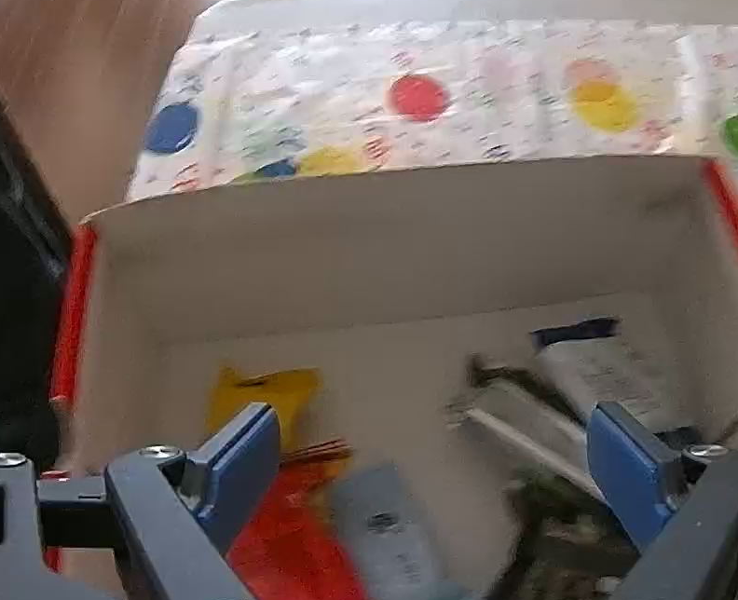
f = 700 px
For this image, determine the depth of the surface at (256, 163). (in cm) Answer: 43.9 centimeters.
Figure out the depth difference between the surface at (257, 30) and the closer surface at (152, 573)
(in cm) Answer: 45.3 centimeters.
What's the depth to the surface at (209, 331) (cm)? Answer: 35.7 centimeters.
